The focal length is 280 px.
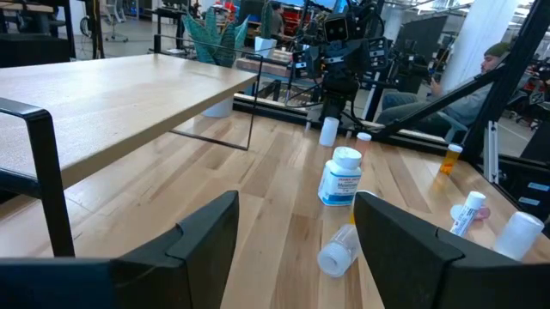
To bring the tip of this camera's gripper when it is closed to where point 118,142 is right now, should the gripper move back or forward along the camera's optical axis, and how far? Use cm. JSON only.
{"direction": "forward", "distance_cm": 6.6}

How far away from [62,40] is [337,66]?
355.4 centimetres

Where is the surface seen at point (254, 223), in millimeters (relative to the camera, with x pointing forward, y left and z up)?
(356, 28, -85)

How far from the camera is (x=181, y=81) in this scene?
0.350 m

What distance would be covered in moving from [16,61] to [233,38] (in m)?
3.081

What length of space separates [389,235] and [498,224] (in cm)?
50.5

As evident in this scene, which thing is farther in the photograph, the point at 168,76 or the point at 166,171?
the point at 166,171

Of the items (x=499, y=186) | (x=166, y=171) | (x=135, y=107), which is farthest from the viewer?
(x=499, y=186)

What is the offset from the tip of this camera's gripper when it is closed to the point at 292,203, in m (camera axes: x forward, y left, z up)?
(0.301, -0.013, -0.050)

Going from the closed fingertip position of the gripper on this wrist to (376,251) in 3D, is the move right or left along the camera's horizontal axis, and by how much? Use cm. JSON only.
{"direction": "right", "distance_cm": 2.2}

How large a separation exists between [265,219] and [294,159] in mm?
203

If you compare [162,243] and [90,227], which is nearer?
[162,243]

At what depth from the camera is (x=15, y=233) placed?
27.7 cm

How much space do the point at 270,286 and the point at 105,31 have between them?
5.222 metres

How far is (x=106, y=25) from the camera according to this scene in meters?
4.276

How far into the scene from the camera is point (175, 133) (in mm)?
562

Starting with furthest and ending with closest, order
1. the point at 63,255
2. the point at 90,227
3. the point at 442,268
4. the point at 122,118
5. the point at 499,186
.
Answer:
the point at 499,186
the point at 90,227
the point at 122,118
the point at 63,255
the point at 442,268

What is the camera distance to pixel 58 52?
293.9 centimetres

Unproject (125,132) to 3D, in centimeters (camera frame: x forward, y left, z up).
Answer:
(19.0, 10.4, 1.7)

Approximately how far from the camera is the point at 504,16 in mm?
2995

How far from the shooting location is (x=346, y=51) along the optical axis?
1.803 feet

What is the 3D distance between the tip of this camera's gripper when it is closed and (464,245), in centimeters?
5.6

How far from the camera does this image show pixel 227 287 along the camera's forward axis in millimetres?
265

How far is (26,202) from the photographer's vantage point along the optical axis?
317mm

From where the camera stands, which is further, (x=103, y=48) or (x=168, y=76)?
(x=103, y=48)

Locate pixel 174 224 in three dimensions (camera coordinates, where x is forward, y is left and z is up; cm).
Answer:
(32.9, 12.2, -8.0)

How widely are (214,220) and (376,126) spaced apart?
28.47 inches
